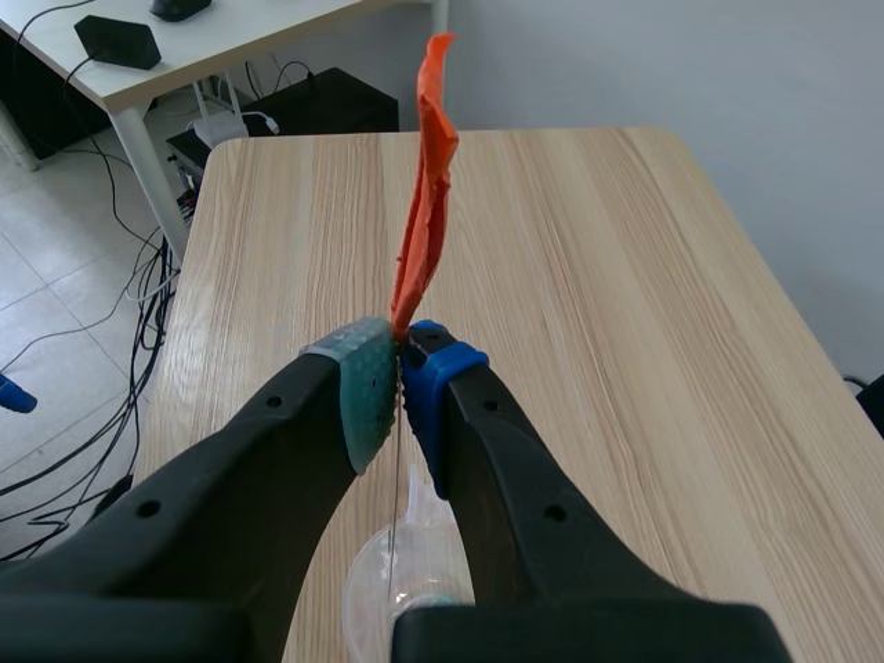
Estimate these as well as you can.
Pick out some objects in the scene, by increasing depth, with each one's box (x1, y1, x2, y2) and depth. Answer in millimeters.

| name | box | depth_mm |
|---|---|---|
| black box | [75, 15, 160, 70] | 741 |
| white desk | [0, 0, 396, 260] | 841 |
| white power adapter | [193, 112, 249, 149] | 1118 |

